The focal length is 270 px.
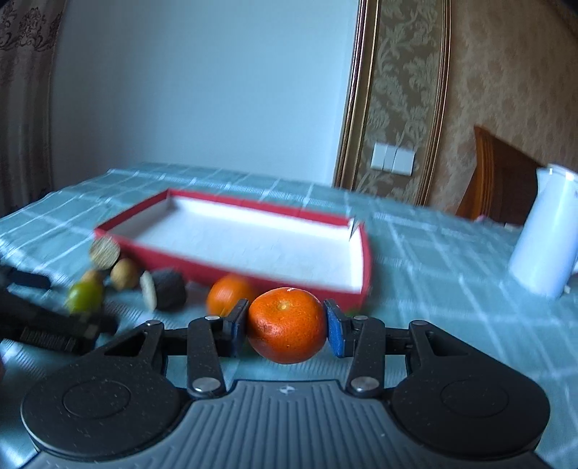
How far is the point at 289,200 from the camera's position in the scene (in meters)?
0.555

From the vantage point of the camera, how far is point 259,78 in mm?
814

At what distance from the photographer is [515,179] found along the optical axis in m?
0.935

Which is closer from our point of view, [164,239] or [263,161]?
[164,239]

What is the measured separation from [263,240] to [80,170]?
1.018 metres

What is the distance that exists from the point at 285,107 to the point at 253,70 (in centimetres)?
18.0

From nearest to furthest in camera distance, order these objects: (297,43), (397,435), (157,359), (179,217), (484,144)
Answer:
(397,435) < (157,359) < (179,217) < (297,43) < (484,144)

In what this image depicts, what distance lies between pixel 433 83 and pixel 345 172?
0.513 meters

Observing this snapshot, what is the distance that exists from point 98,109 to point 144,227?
0.843 meters

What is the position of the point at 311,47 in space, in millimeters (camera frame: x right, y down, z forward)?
(86, -683, 773)

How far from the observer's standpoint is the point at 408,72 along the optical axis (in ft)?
2.510

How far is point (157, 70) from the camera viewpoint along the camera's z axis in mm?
756

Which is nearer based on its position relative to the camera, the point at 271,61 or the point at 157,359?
the point at 157,359

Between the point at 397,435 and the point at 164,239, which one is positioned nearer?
the point at 397,435

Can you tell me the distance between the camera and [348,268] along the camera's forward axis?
1.083ft

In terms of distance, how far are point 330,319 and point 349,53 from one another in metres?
0.951

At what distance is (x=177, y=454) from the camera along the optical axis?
33mm

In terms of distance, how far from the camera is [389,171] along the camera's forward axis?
36.19 inches

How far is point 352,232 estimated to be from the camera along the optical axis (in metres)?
0.402

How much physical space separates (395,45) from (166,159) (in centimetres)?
93.8

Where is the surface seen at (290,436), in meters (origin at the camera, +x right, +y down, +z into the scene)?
(0.001, 0.037, 0.041)

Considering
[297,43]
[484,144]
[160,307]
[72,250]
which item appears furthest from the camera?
[484,144]

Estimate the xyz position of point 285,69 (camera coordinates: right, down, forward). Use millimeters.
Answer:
(-5, -595, 807)
